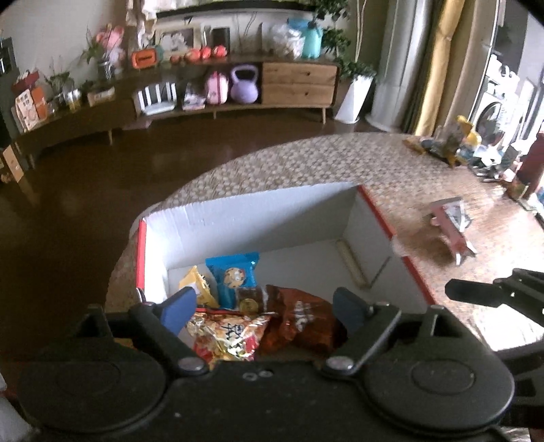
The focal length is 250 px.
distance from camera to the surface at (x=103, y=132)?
1.54 m
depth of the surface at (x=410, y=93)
1.43 m
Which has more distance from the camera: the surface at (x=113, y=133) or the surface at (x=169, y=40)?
the surface at (x=113, y=133)
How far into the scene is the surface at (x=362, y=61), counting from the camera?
1.45 m
